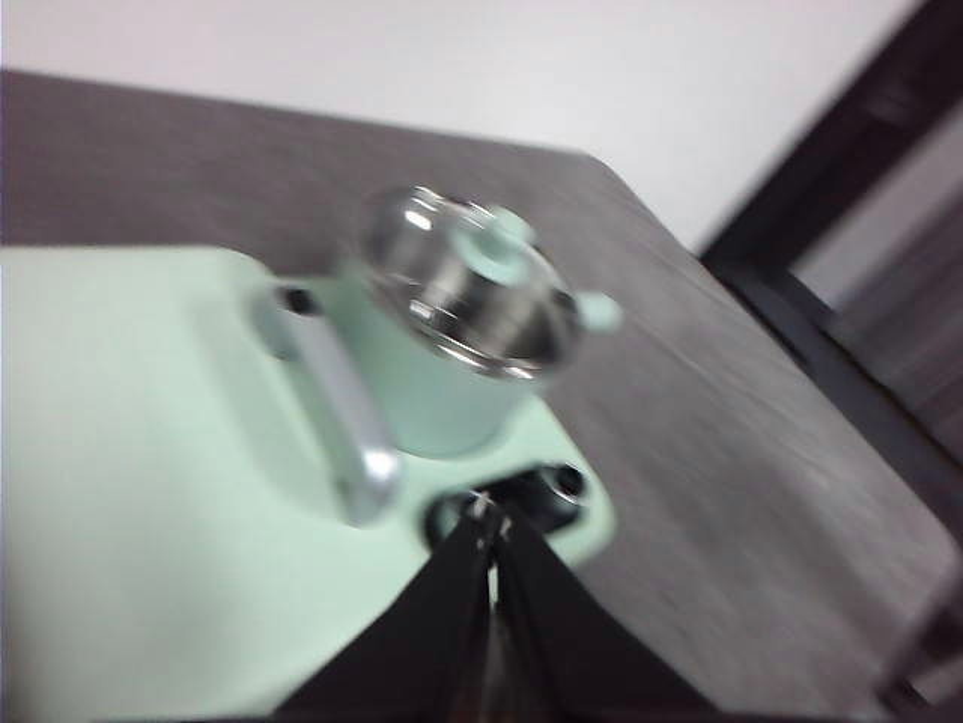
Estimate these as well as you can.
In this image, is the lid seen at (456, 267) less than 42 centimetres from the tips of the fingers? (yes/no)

Yes.

